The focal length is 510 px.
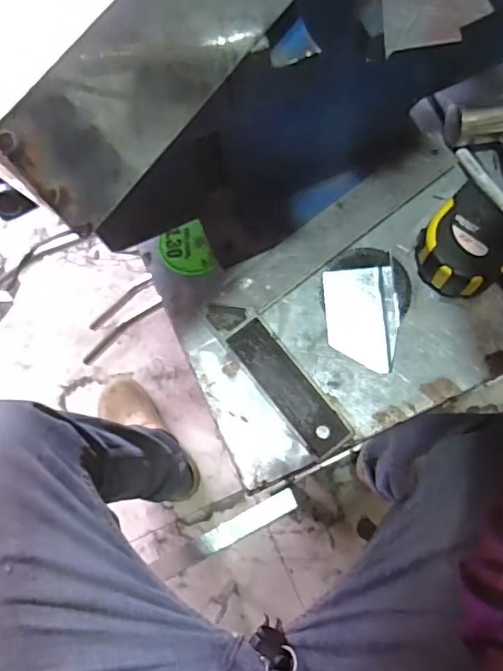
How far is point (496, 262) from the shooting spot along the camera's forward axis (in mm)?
451

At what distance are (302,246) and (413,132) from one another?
0.166m

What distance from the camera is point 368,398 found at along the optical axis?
1.533 ft

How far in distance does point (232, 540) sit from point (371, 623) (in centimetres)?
57.8

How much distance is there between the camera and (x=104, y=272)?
1121 mm

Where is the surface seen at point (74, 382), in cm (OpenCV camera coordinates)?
(-35.3, 9.9, 105.7)

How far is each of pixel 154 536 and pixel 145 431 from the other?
234 mm

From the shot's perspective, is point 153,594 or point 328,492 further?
point 328,492

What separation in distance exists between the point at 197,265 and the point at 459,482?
1.033 feet

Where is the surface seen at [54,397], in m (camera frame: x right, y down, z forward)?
(-0.390, 0.127, 1.048)

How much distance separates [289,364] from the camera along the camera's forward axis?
18.74 inches

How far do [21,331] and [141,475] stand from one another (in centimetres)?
49.2

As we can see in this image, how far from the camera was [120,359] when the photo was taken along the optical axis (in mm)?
1064

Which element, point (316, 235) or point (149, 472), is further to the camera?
point (149, 472)

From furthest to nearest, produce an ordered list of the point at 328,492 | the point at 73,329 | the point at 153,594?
the point at 73,329 → the point at 328,492 → the point at 153,594

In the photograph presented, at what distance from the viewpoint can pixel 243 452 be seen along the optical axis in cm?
46.5

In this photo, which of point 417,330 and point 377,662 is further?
point 417,330

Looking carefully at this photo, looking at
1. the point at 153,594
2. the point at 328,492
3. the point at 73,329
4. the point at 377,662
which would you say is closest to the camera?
the point at 377,662

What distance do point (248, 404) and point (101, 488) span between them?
0.904 ft

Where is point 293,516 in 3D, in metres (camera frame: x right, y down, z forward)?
(0.080, 0.345, 0.937)

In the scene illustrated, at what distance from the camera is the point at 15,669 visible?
424 millimetres

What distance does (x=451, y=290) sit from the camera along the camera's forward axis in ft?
1.550

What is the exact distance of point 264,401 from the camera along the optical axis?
0.470 meters
